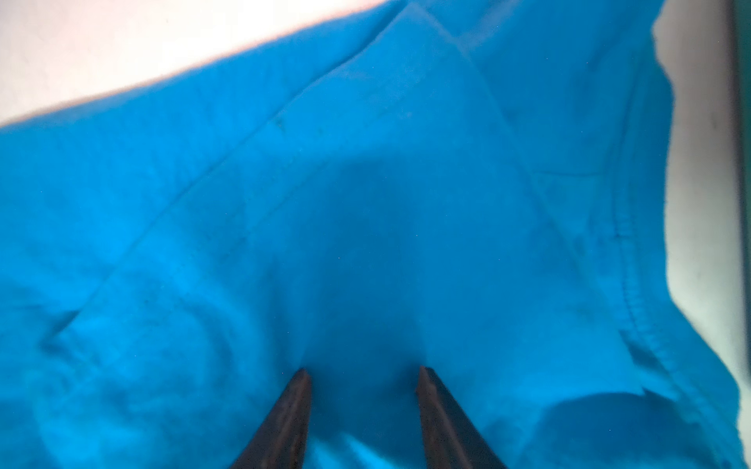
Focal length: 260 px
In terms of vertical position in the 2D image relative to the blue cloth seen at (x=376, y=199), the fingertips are further down.
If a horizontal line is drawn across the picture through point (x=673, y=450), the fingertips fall above it.
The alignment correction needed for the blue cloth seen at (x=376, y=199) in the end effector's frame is 0.7 cm to the right and 5.5 cm up.
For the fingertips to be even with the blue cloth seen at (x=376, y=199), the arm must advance 2.8 cm.
